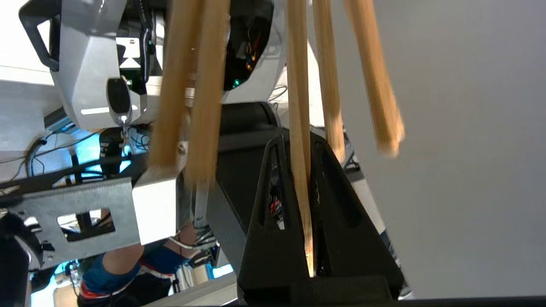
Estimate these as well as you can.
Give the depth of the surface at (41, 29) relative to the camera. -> About 48.2 cm.
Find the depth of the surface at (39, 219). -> Roughly 30.7 cm.
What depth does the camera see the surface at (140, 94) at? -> Estimated at 68.2 cm.
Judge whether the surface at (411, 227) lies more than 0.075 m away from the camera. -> Yep
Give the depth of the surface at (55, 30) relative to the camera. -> I'd estimate 50.0 cm.
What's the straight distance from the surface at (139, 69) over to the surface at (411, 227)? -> They're about 67.3 cm apart.
